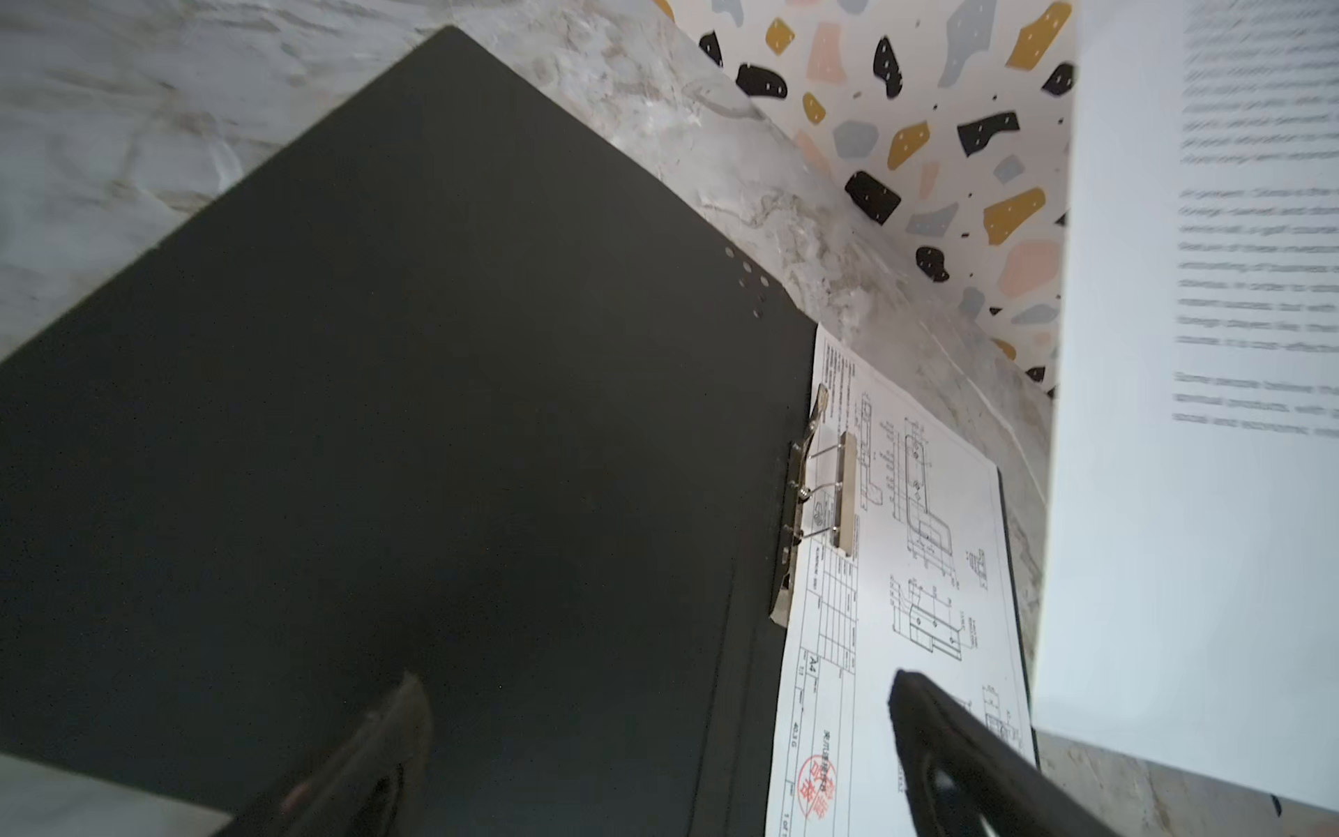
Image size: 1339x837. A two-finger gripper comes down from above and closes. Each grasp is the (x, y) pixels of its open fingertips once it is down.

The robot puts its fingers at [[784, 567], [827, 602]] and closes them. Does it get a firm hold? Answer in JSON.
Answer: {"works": false, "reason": "misses"}

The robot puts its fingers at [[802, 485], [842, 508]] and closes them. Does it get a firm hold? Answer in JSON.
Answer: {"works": true}

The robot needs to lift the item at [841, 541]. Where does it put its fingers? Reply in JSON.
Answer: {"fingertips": [[823, 435], [823, 570]]}

